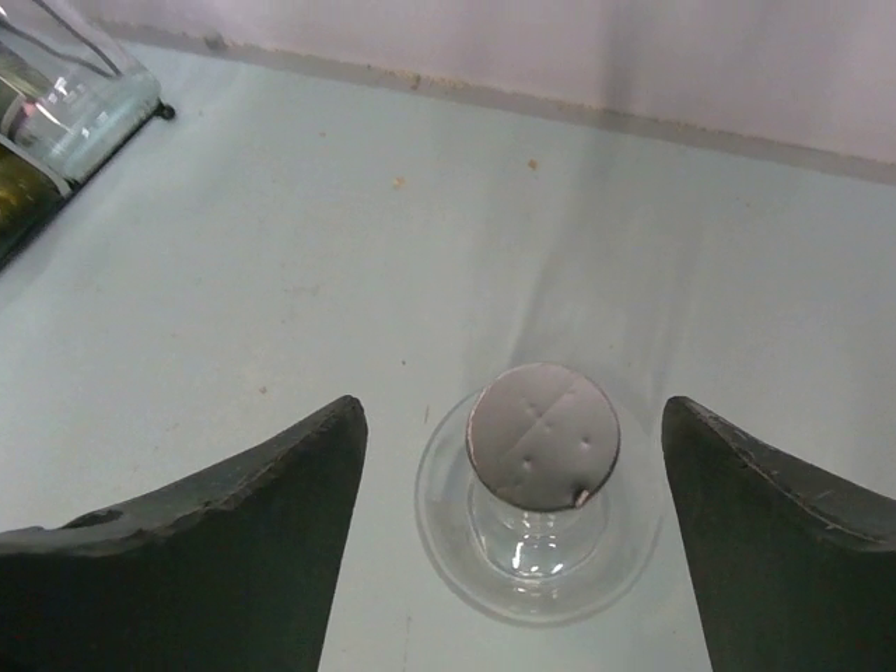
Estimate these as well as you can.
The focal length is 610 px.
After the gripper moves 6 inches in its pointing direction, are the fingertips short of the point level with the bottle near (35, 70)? Yes.
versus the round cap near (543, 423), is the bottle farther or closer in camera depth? Farther.
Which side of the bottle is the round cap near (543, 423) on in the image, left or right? Right.
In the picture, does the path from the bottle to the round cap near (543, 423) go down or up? Down.
